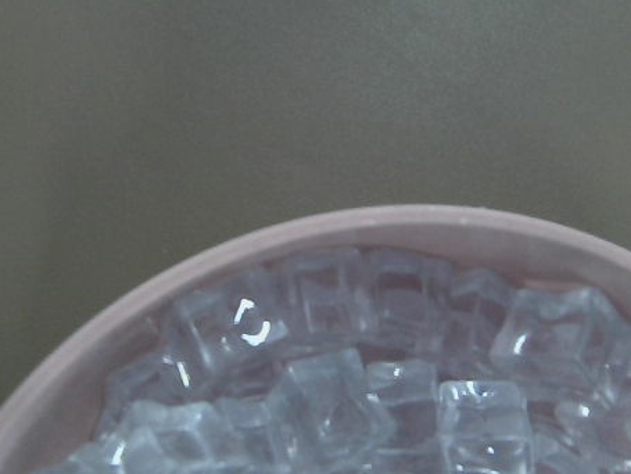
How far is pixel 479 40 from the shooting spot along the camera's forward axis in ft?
0.746

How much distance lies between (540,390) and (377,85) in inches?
4.47

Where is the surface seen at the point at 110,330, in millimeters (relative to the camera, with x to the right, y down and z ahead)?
(-56, 25, 174)

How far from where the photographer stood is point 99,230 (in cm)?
21.6

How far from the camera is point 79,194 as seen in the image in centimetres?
21.5

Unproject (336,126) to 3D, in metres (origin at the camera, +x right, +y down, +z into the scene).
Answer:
(0.007, -0.039, 0.223)

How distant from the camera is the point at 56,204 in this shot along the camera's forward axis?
0.702 feet

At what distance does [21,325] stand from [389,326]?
12.4 cm

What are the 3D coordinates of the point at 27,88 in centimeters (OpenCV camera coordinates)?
(-9.7, -5.0, 21.2)

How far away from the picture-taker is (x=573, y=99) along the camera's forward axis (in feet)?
0.761

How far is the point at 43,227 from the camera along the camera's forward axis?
0.701ft

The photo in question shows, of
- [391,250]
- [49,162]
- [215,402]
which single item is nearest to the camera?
[215,402]

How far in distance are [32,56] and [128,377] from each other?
11.7 centimetres

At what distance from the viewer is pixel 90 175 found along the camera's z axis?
0.705 feet

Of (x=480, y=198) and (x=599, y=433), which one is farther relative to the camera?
(x=480, y=198)

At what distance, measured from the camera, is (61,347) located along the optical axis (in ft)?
0.705

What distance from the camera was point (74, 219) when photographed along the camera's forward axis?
215 mm

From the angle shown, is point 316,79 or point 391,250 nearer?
point 391,250

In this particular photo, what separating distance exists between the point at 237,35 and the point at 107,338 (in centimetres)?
11.1

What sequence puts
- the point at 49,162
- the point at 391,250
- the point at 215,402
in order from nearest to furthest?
the point at 215,402 → the point at 391,250 → the point at 49,162

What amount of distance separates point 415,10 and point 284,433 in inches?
5.90

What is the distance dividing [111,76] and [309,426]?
13.3 centimetres

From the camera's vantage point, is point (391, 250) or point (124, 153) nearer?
point (391, 250)
